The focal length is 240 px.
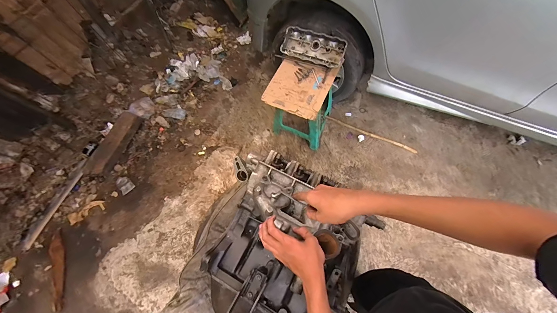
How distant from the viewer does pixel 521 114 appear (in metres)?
1.053

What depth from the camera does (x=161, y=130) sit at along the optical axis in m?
1.563

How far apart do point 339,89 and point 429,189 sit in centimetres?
79.7

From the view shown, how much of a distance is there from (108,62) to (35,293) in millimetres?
1330

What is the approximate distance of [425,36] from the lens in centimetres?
101.1

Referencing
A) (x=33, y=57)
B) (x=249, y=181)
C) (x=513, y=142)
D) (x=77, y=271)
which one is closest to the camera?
(x=249, y=181)

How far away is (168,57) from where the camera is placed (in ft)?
5.468

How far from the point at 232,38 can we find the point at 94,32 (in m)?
0.865

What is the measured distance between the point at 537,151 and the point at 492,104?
0.714 metres

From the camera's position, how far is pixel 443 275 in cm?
122.3

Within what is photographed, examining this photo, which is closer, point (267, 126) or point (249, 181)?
point (249, 181)

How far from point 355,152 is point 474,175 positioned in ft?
2.303

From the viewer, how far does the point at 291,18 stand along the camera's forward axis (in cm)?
149.8

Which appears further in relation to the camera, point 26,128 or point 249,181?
point 26,128

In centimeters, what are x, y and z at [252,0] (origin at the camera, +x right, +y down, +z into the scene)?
(-13.6, -81.4, 123.1)

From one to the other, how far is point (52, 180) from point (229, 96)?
3.797 feet

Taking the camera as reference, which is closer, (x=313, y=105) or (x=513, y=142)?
(x=313, y=105)

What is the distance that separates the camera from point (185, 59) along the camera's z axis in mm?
1693

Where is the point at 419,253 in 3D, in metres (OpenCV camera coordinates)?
(0.763, 0.522, 1.272)

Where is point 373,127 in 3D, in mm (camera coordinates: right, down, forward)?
(634, -195, 1578)

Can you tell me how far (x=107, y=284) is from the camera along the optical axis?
1.239 m

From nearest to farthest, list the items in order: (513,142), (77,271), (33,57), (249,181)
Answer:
1. (249,181)
2. (33,57)
3. (77,271)
4. (513,142)

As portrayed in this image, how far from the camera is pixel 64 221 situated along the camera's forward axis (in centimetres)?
133.6
